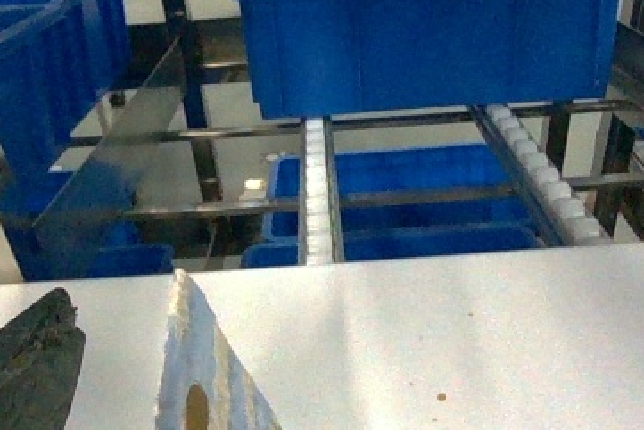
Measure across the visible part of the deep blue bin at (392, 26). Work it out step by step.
Actual size ≈ 44.1 cm
Edge pixels: (244, 37), (616, 12)
Size in pixels = √((616 − 244)² + (37 − 12)²) = 373 px
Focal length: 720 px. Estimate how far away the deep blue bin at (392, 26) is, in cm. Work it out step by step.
Depth = focal length × actual size / size in pixels = 720 × 44.1 / 373 = 85.1 cm
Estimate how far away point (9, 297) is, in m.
0.481
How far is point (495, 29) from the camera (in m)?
0.845
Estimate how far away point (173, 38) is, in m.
1.126
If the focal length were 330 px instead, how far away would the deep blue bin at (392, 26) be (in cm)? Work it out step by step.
Depth = focal length × actual size / size in pixels = 330 × 44.1 / 373 = 39.0 cm
